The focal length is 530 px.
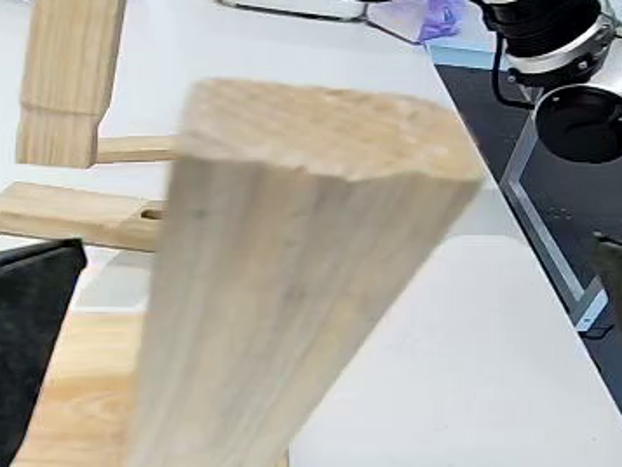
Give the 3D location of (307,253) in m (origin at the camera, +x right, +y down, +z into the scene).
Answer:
(0.000, 0.003, 0.077)

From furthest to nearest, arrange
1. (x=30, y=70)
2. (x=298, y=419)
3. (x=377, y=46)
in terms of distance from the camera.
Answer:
(x=377, y=46) → (x=30, y=70) → (x=298, y=419)

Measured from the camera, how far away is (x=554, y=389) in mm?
281

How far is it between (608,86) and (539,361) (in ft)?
0.719

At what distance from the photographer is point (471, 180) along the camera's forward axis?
0.224 feet

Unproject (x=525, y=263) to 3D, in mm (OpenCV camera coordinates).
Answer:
(150, 21, 353)

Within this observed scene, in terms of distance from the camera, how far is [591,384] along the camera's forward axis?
285 mm

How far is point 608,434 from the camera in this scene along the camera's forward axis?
0.260 m

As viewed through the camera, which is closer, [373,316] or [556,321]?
[373,316]

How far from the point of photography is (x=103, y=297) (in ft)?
1.013

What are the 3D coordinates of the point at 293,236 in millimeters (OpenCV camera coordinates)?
(-2, 0, 74)

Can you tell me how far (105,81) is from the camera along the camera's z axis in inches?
8.53

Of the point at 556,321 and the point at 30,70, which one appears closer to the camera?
the point at 30,70

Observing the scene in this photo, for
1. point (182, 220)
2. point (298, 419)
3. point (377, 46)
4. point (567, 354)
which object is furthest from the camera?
point (377, 46)

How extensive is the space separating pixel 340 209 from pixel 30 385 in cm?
6.3

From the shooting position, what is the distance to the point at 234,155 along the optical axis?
0.219ft

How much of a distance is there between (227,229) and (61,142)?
17.5 cm

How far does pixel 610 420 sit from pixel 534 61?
25.5 centimetres

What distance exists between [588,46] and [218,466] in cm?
37.5

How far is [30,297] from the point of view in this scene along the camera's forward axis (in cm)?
9.4

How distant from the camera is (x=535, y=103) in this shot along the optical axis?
40.8 cm

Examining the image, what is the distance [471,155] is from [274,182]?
0.028m

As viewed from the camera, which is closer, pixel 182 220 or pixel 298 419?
pixel 182 220
